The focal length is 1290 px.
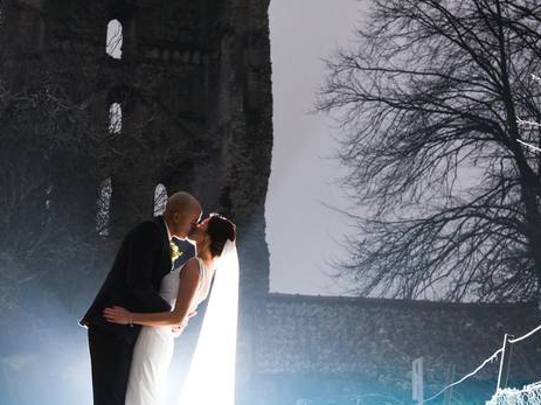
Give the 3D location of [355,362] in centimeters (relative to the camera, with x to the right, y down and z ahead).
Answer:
(226, 425, 3433)

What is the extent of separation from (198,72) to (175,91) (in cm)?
112

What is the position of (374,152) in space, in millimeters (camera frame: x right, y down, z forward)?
(1877, -909, 23432)

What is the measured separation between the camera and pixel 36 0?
41006mm

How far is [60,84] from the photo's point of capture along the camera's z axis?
108 ft

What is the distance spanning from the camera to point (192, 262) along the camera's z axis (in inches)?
316

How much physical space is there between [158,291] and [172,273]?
0.57 feet

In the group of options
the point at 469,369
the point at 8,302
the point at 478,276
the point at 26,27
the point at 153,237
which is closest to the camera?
the point at 153,237

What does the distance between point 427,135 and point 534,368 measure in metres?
8.95

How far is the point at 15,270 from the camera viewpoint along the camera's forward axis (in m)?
26.5

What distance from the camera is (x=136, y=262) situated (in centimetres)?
792

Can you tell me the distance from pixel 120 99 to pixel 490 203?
21.5 m

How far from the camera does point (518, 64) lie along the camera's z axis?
22.9 meters

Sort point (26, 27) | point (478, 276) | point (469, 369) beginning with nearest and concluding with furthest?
point (478, 276)
point (469, 369)
point (26, 27)

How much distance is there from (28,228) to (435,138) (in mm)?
9315

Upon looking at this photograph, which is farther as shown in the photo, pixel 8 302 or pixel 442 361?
pixel 442 361

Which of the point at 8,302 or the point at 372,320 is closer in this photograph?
the point at 8,302

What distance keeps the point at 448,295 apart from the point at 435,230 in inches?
50.5

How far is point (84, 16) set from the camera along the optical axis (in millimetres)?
41919

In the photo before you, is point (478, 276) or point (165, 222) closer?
point (165, 222)

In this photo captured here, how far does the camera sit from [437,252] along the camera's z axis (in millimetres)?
22116

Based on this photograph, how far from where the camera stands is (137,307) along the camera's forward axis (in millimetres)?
7887

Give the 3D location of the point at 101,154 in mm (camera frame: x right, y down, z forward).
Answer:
(-3940, -1115, 29830)
